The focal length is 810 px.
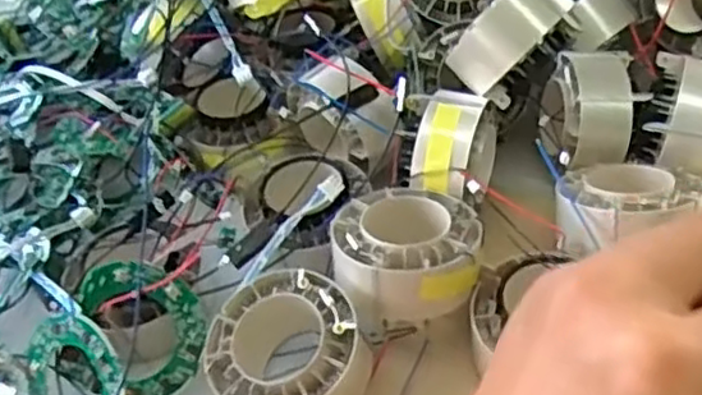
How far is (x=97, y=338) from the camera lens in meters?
0.340

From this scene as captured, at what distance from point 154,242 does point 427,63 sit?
179 mm

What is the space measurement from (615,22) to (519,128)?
0.253 feet

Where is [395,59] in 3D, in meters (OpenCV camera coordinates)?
(0.027, -0.082, 0.477)

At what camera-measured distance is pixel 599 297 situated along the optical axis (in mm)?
225

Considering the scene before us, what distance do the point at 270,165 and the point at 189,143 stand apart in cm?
6.2

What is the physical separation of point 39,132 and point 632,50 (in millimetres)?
348

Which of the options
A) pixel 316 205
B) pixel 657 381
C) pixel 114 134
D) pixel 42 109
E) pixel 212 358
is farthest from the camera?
pixel 42 109

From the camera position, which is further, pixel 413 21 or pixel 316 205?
pixel 413 21

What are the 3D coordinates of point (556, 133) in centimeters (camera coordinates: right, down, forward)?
(10.4, -3.2, 40.4)

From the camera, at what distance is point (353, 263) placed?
0.348 m

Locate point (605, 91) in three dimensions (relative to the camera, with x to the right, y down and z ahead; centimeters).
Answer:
(12.5, -5.2, 39.2)

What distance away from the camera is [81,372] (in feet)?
1.211

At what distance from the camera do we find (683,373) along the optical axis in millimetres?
205

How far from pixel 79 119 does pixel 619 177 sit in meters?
0.297

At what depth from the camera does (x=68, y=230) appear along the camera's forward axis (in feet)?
1.351

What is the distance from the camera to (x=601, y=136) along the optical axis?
39.2cm

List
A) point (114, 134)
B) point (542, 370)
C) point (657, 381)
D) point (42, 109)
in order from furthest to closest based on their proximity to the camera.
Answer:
point (42, 109), point (114, 134), point (542, 370), point (657, 381)

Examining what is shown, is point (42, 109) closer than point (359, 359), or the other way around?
point (359, 359)

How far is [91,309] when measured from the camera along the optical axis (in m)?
0.366

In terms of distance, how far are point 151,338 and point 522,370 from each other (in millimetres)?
212

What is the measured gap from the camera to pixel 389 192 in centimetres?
38.4

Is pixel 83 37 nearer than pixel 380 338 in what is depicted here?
No
